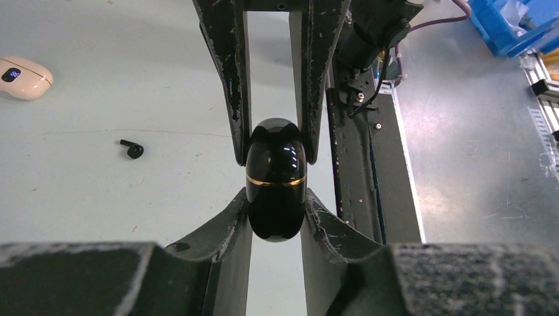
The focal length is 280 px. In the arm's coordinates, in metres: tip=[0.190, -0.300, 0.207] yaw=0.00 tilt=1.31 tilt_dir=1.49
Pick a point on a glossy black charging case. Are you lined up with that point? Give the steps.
Glossy black charging case: at (275, 179)
Spot straight below the gripper: (278, 194)
Offset right in the image ≈ -0.014 m
Offset up in the image ≈ -0.011 m, after correcting for the viewing angle (in raw pixels, the point is above the landing spot)
Image right, in the arm's axes = (cos(yaw), sin(yaw)) = (cos(0.00), sin(0.00)) = (1.000, 0.000)
Image up, in the arm's axes = (-sin(yaw), cos(yaw)) = (0.000, 1.000)
Move = offset right × image right + offset up × image up = -0.014 × (1.000, 0.000) + (-0.011) × (0.000, 1.000) = (-0.014, -0.011) m
Goal = tip + move = (0.190, -0.300) + (-0.014, -0.011) = (0.176, -0.311) m
Length of the move = √((-0.014)² + (-0.011)²) = 0.018 m
Lined up (within 0.02 m)? 0.018 < 0.02, so yes
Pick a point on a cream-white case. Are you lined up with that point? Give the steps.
Cream-white case: at (23, 68)
Spot straight below the gripper: (278, 194)
Offset right in the image ≈ -0.249 m
Offset up in the image ≈ 0.178 m
Image right, in the arm's axes = (cos(yaw), sin(yaw)) = (cos(0.00), sin(0.00)) = (1.000, 0.000)
Image up, in the arm's axes = (-sin(yaw), cos(yaw)) = (0.000, 1.000)
Move = offset right × image right + offset up × image up = -0.249 × (1.000, 0.000) + 0.178 × (0.000, 1.000) = (-0.249, 0.178) m
Goal = tip + move = (0.190, -0.300) + (-0.249, 0.178) = (-0.059, -0.122) m
Length of the move = √((-0.249)² + 0.178²) = 0.306 m
Lined up (within 0.02 m)? 0.306 ≥ 0.02, so no
